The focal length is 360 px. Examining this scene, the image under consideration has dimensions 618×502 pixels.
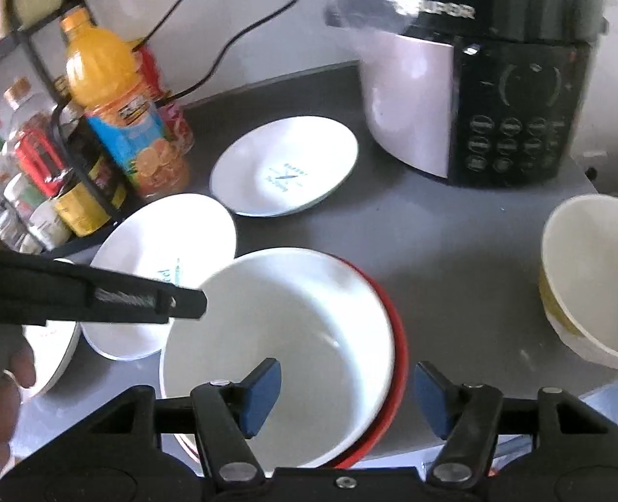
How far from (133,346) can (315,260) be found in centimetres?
24.8

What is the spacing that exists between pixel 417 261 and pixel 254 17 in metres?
0.412

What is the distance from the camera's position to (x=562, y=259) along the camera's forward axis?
257mm

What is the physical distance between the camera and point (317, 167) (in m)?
0.436

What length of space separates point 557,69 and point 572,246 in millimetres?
155

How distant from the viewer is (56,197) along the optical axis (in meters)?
0.392

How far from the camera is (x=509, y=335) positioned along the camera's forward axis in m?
0.272

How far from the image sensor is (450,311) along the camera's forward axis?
0.983 ft

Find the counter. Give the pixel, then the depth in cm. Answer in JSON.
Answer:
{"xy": [458, 260], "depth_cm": 32.7}

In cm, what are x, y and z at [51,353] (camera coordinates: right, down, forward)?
(-33.9, 12.2, 37.0)

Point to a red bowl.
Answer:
(397,343)

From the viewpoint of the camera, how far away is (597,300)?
26.3 cm

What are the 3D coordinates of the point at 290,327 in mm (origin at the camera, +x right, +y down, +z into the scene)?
(-12, 47, 217)

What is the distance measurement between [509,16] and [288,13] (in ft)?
1.174

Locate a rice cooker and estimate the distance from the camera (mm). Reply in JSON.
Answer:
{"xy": [478, 89], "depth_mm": 248}

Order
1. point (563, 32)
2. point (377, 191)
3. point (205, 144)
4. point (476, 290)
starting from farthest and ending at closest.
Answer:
1. point (205, 144)
2. point (377, 191)
3. point (476, 290)
4. point (563, 32)

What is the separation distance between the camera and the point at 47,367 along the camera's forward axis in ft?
1.172

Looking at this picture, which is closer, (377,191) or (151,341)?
(151,341)

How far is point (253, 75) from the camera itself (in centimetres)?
52.8

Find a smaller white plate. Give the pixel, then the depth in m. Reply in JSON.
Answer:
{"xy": [287, 172], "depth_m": 0.446}

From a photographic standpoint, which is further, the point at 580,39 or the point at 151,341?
the point at 151,341

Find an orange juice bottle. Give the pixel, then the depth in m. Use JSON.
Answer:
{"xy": [126, 113], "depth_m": 0.364}

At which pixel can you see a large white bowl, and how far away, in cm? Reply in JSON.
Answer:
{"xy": [287, 328], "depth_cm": 21.7}
